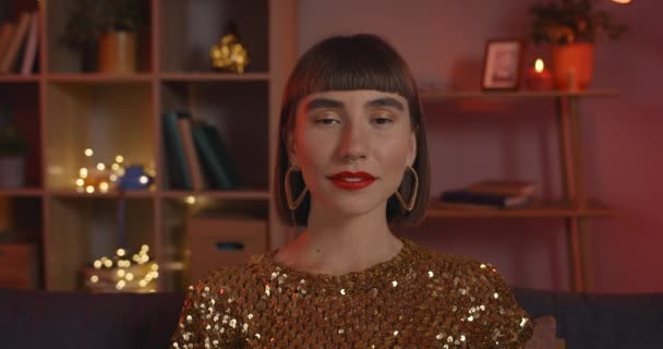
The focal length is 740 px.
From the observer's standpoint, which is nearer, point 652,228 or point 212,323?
point 212,323

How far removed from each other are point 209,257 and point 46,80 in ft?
2.55

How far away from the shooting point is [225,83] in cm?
267

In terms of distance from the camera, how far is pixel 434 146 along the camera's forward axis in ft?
8.66

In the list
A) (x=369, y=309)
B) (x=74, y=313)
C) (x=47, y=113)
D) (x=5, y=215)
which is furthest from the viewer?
(x=5, y=215)

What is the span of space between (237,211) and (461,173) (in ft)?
2.68

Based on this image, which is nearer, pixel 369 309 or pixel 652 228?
pixel 369 309

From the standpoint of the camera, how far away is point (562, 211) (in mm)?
2236

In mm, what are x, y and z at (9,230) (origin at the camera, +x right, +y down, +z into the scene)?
(-1202, 210, 2754)

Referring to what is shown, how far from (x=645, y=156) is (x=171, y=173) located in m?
1.62

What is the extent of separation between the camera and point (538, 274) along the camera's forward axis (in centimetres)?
265

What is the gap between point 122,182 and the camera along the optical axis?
2.45 meters

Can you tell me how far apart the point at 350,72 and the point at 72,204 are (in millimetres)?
1827

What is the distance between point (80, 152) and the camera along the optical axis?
2646 mm

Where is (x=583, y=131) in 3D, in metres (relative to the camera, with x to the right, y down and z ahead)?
(0.88, -0.15, 2.59)

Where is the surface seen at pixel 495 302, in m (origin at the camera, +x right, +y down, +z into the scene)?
(0.23, 0.18, 1.04)

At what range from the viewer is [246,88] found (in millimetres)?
2701

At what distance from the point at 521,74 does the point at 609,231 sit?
67 cm

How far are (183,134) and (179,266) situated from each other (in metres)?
0.50

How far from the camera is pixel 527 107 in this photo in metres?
2.61

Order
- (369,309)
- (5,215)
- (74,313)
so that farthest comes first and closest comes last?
(5,215) → (74,313) → (369,309)

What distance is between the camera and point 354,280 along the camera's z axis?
40.3 inches
